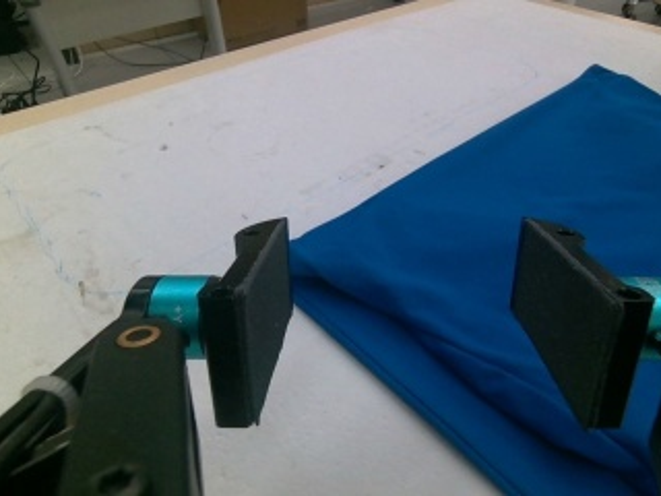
The camera sees the point at (633, 83) at a depth of 35 cm.
From the viewpoint of this photo, the point at (25, 298) is 22 cm away.
The direct distance between the point at (286, 120) and the point at (25, 298) works out to 20 cm.
